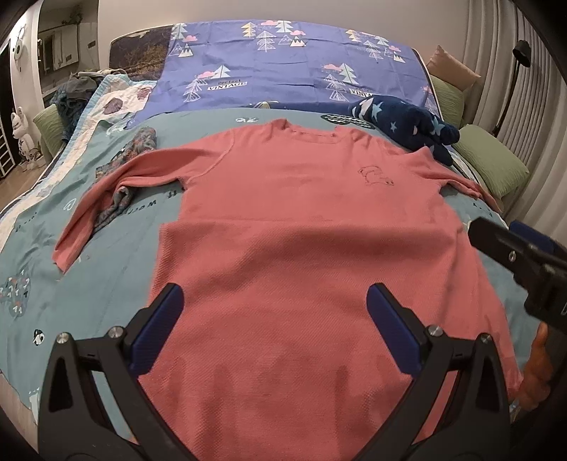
**Question:** How much is the distance from point (428, 299) to point (377, 161) in centimeters?
**Answer:** 24.0 cm

**Question:** 30 cm: is point (172, 116) farther than that from the camera? Return a boolean.
**Answer:** true

**Question:** What's the straight distance from point (383, 343) over to point (413, 182) in centimeters?
**Answer:** 24.5 cm

